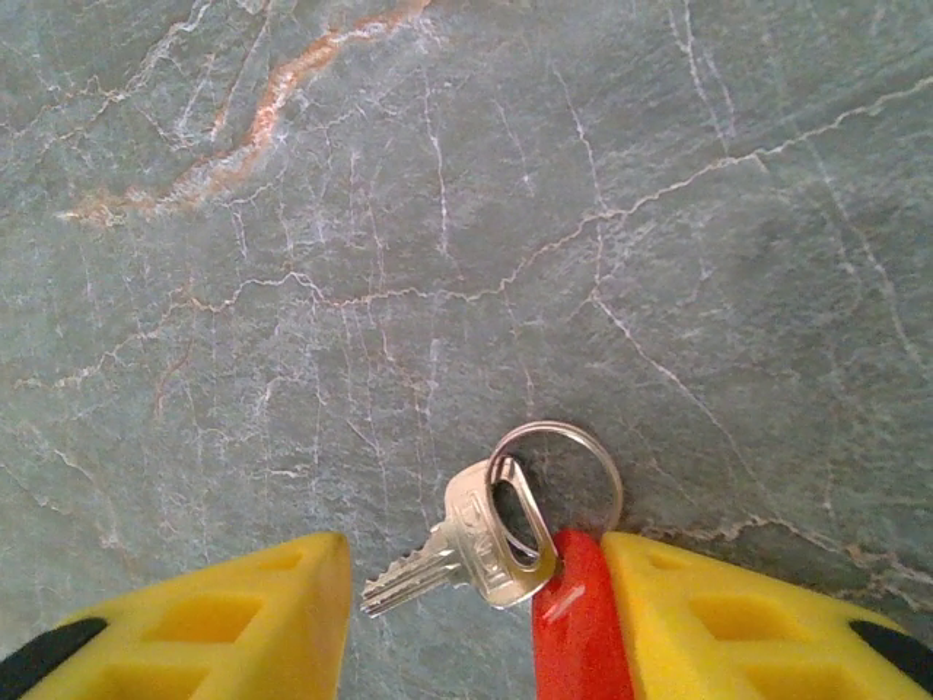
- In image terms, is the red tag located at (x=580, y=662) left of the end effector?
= no
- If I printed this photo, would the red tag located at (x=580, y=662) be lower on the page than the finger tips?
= yes
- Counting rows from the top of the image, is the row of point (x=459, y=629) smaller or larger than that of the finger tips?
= larger
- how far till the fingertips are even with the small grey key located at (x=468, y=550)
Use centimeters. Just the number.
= 0.7
